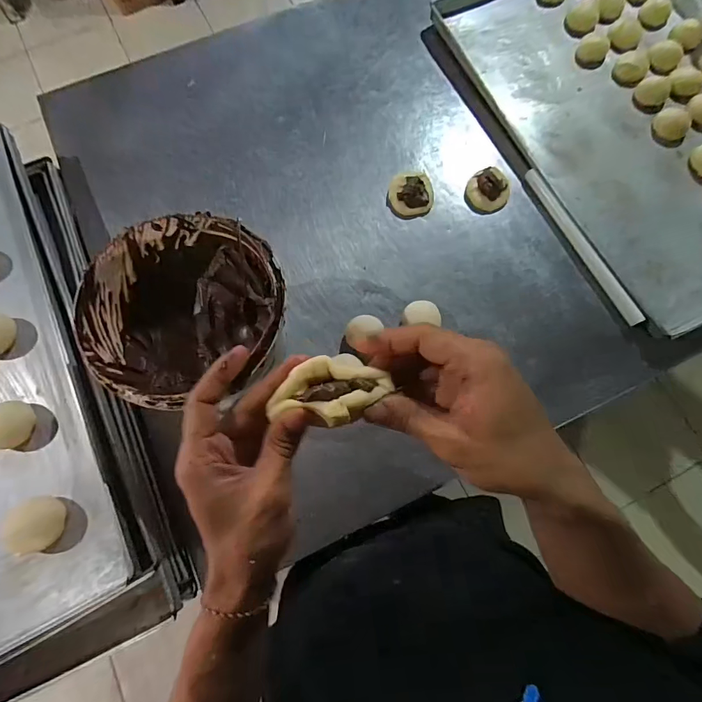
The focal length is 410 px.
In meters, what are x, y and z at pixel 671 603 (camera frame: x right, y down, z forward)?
(0.214, 0.169, 0.271)

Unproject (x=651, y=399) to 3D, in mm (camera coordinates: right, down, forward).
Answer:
(955, 155, 1288)

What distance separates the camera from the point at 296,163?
0.698 m

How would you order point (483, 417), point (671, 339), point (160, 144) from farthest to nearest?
point (160, 144), point (671, 339), point (483, 417)

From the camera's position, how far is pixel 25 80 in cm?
183.5

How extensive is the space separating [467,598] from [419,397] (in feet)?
0.737

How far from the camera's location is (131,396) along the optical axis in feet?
1.395

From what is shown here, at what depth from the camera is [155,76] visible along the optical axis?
728mm

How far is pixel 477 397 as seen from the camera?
0.230 metres

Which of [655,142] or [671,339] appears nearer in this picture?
[671,339]

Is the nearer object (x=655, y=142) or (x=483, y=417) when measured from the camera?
(x=483, y=417)

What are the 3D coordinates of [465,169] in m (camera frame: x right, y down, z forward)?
(0.191, -0.304, 0.680)

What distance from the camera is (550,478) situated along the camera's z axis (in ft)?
0.768

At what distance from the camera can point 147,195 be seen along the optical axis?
2.209 feet

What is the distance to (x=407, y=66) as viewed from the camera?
0.736 metres

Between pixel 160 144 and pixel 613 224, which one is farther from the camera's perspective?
pixel 160 144

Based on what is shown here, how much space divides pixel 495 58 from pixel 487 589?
2.797 ft

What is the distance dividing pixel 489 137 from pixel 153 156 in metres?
0.583

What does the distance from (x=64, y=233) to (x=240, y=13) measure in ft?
5.421

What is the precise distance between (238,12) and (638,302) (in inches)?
78.18

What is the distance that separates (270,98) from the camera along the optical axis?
0.730 meters

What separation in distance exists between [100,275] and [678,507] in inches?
66.38

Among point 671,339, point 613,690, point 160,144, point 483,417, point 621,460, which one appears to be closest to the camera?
point 483,417
